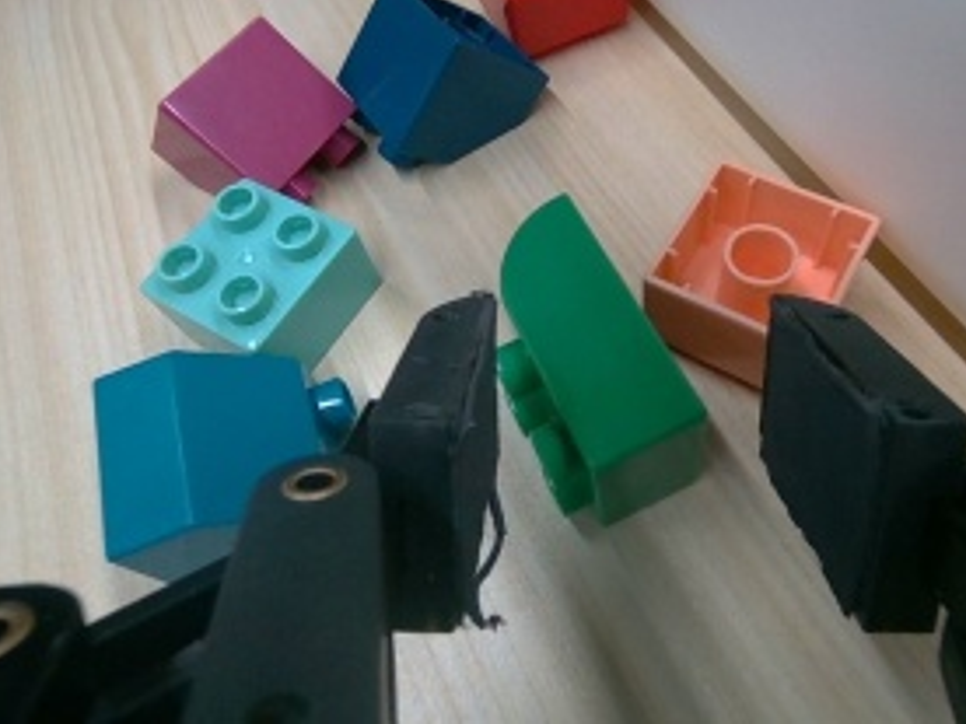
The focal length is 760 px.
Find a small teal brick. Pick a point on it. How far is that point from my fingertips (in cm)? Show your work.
Where the fingertips would meet: pixel (625, 348), depth ≈ 11.2 cm
Small teal brick: pixel (264, 281), depth ≈ 14.1 cm
Ahead = object depth - fingertip depth = 14.1 - 11.2 = 2.9 cm
Right of the fingertips ≈ -6.5 cm
Down from the fingertips ≈ -1.1 cm
Distance = √(ahead² + right² + down²) = √(2.9² + (-6.5)² + (-1.1)²) = 7.2 cm
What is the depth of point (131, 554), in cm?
10.8
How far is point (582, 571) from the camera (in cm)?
13.0
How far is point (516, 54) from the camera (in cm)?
18.3
